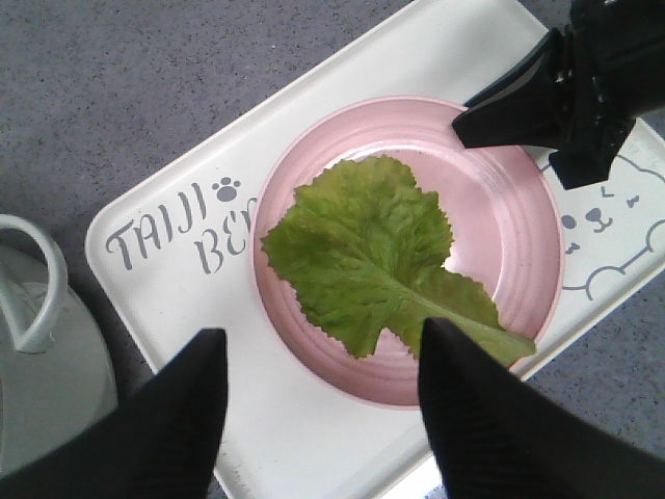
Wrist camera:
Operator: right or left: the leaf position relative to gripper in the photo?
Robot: Right
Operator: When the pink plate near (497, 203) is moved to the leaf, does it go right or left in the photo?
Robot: Left
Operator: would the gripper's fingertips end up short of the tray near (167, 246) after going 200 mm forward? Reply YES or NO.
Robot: YES
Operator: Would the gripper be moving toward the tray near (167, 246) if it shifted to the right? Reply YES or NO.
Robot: NO
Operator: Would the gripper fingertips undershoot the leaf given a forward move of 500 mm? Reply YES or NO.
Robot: NO
